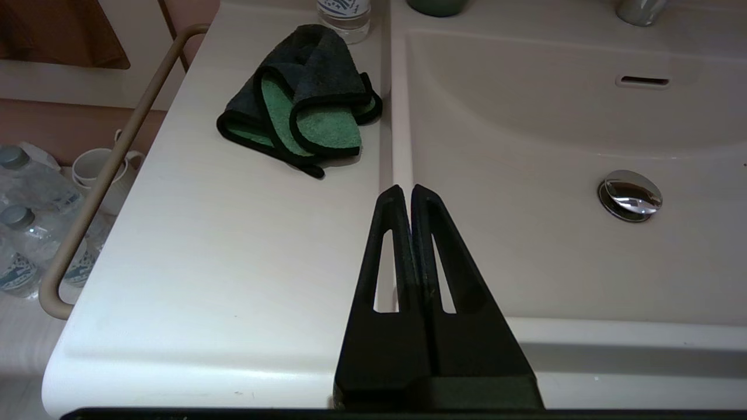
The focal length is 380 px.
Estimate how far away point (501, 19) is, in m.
0.447
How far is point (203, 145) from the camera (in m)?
0.357
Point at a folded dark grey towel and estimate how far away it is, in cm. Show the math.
Pixel: (298, 95)
Edges: (258, 67), (360, 152)
Span in pixels = √((360 − 258)² + (152 − 67)²) = 133 px
Real span ≈ 13.0 cm
Distance from the camera = focal length × real span / span in pixels = 380 × 13.0 / 133 = 37.1 cm
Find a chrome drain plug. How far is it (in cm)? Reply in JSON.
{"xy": [631, 193], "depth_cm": 43.8}
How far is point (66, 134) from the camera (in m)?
0.754
